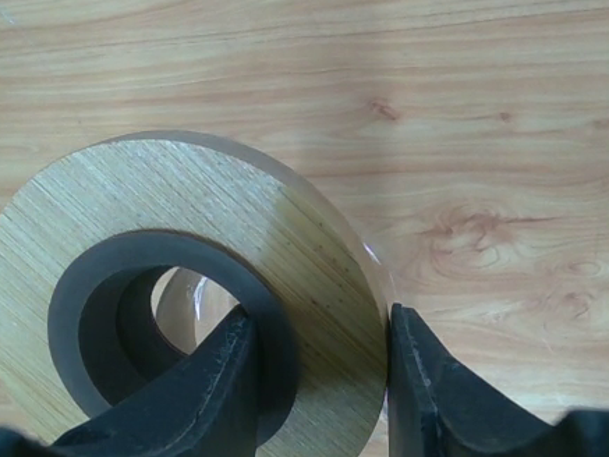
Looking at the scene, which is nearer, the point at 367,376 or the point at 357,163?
the point at 367,376

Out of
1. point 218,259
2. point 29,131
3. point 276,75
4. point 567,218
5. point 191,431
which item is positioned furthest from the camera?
point 29,131

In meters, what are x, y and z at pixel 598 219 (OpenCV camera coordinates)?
(0.136, -0.004, 0.271)

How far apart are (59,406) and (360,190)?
0.591 feet

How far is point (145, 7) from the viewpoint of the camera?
0.314 metres

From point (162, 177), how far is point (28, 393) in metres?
0.069

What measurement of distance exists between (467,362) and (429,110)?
12.2cm

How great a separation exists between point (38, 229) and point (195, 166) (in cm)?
4.1

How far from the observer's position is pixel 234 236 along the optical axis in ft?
0.415

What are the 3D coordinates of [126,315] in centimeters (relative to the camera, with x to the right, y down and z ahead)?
(-4.6, 2.3, 15.5)

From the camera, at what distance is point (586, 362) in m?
0.271

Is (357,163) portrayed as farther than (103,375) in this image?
Yes

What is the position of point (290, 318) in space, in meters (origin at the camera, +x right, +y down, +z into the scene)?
(-0.003, 0.020, 0.130)

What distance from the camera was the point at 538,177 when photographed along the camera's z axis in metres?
0.276

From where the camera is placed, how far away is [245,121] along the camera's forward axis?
0.303 metres

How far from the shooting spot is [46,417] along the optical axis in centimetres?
15.0

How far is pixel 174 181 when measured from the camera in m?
0.125

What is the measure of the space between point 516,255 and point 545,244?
0.047ft

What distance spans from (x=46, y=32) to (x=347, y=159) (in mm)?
177

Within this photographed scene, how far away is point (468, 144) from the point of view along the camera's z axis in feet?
0.927

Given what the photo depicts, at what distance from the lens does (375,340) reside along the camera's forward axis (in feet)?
0.421

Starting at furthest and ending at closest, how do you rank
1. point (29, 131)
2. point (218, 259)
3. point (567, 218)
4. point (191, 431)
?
point (29, 131), point (567, 218), point (218, 259), point (191, 431)

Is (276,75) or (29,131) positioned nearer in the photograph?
(276,75)
